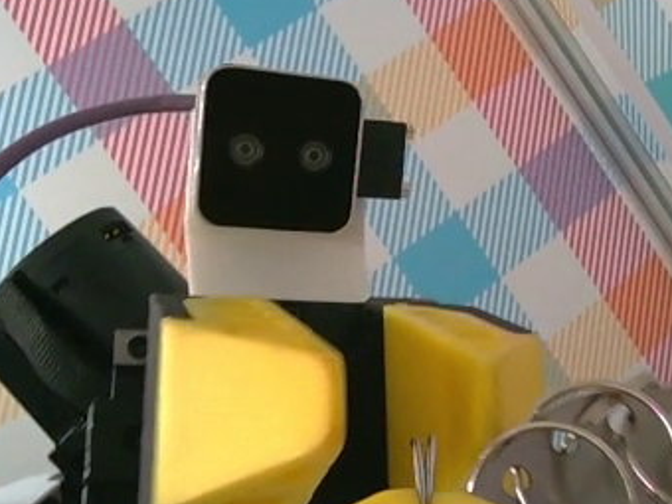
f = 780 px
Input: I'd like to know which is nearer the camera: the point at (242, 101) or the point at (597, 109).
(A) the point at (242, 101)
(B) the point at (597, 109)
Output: A
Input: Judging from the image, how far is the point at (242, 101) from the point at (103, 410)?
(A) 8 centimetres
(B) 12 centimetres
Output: A
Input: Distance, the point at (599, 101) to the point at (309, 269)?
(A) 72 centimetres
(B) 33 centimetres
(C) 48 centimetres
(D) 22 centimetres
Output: A
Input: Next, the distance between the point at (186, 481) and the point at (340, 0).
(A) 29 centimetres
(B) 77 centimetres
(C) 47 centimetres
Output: B
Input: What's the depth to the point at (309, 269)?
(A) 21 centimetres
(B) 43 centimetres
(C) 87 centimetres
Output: A
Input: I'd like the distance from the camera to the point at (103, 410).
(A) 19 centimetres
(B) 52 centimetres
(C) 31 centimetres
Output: A
